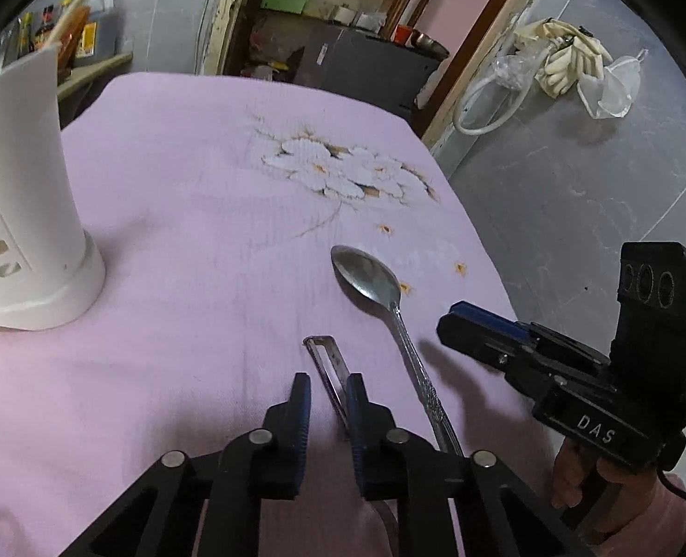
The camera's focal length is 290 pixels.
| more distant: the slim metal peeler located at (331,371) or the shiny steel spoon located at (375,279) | the shiny steel spoon |
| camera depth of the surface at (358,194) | 24.6 centimeters |
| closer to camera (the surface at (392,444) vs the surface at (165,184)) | the surface at (392,444) |
